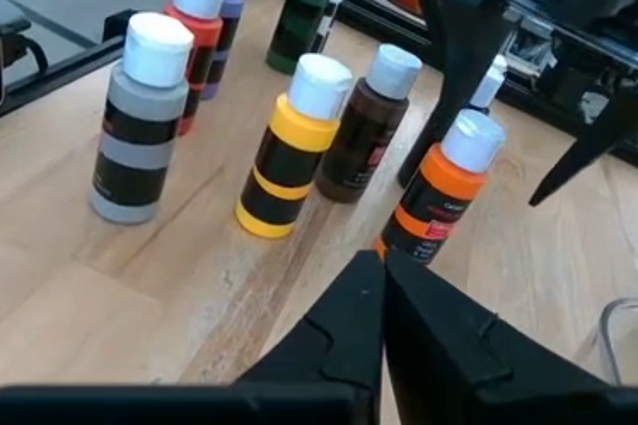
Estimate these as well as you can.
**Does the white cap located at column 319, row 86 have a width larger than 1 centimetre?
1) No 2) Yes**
2) Yes

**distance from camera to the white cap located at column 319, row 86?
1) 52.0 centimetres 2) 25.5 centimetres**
2) 25.5 centimetres

